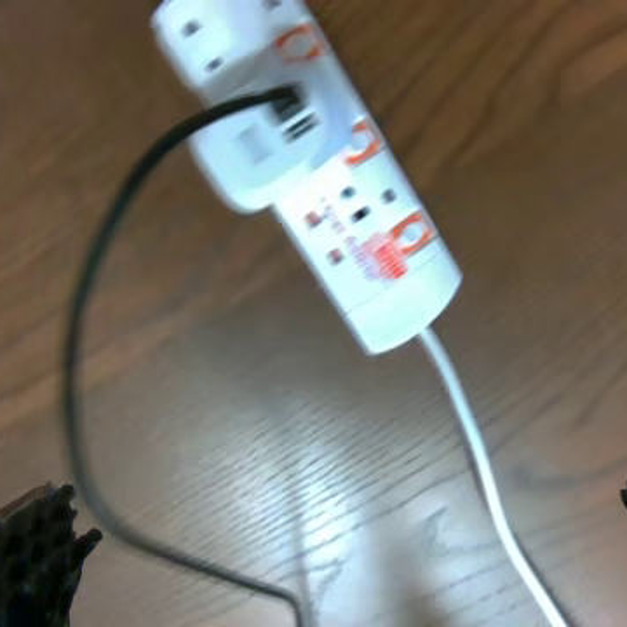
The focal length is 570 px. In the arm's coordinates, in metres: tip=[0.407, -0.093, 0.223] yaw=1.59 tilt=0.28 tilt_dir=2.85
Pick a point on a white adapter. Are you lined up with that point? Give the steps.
White adapter: pixel (296, 157)
Where the gripper would land: (298, 307)
Error right in the image ≈ -0.002 m
Error up in the image ≈ 0.076 m
Image right, in the arm's axes = (cos(yaw), sin(yaw)) = (cos(1.59), sin(1.59)) = (-0.019, 1.000)
Image up, in the arm's axes = (-sin(yaw), cos(yaw)) = (-1.000, -0.019)
Move = error right × image right + error up × image up = -0.002 × (-0.019, 1.000) + 0.076 × (-1.000, -0.019) = (-0.076, -0.003) m
New position = tip + move = (0.407, -0.093) + (-0.076, -0.003) = (0.331, -0.096) m
Distance to move = √((-0.076)² + (-0.003)²) = 0.076 m
Lined up (within 0.02 m)? 0.076 ≥ 0.02, so no
